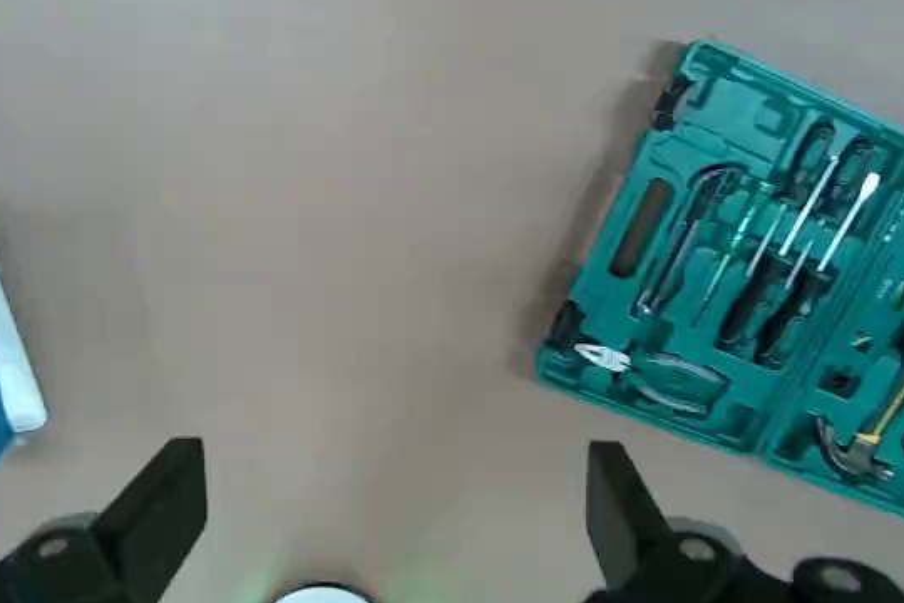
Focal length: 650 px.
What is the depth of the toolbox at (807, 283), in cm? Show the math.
True size ~ 35.7 cm
Edges: (745, 453), (870, 115)
Size in the image = sqrt((870 - 745)**2 + (453 - 115)**2) = 360 px
Depth = focal length * true size / size in the image = 650 * 35.7 / 360 = 64.5 cm
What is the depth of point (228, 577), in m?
0.726
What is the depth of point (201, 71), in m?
0.592
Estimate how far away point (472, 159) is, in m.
0.621
